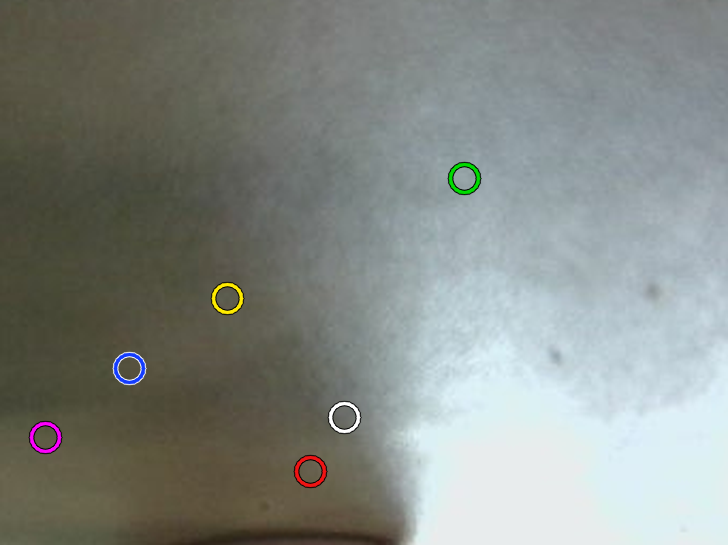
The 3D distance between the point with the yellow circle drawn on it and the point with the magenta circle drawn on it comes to 3.8 cm.
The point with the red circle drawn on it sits 12.5 cm from the camera.
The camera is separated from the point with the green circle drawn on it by 6.2 cm.
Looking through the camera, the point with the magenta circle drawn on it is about 10.2 cm away.
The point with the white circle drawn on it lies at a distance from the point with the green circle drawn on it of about 5.0 cm.
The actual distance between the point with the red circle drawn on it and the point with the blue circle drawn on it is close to 4.4 cm.
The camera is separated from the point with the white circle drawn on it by 10.6 cm.
